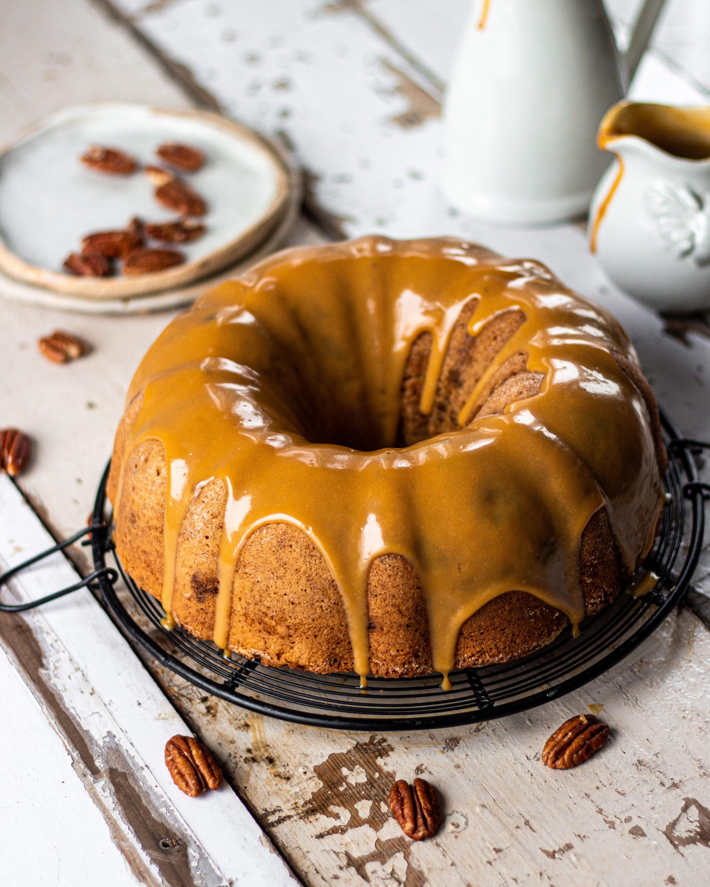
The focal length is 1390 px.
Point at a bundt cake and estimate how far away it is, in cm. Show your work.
Location: (388, 458)
Opposite edges: (108, 485), (658, 441)
Apparent span = √((658 - 108)² + (485 - 441)²) = 552 px
Real span ≈ 22.8 cm
Distance from the camera = focal length · real span / apparent span = 1390 · 22.8 / 552 = 57.4 cm
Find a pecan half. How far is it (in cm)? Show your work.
Location: (574, 741)
Opposite edges: (543, 763), (604, 723)
Apparent span = √((604 - 543)² + (763 - 723)²) = 73 px
Real span ≈ 3.0 cm
Distance from the camera = focal length · real span / apparent span = 1390 · 3.0 / 73 = 57.1 cm
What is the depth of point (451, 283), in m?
0.649
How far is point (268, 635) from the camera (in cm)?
56.2
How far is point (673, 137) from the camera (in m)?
0.732
